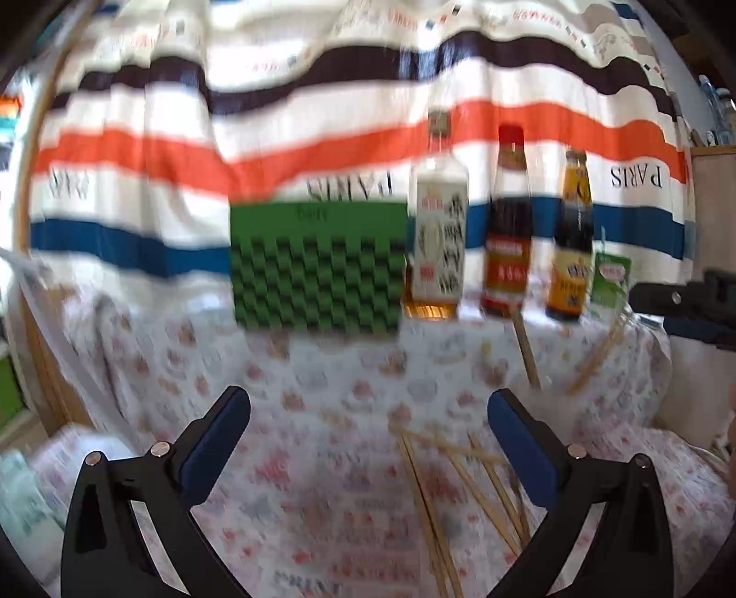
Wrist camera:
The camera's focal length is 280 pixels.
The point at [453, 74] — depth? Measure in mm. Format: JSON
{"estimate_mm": 274}
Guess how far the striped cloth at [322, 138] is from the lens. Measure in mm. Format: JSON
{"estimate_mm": 298}
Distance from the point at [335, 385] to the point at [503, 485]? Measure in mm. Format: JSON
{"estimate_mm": 225}
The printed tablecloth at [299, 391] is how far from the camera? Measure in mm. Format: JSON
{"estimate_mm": 320}
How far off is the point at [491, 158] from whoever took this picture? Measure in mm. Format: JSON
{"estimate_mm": 299}
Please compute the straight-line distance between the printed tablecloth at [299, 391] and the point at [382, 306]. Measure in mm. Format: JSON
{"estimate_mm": 148}
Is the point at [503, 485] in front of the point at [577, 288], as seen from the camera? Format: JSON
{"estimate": true}
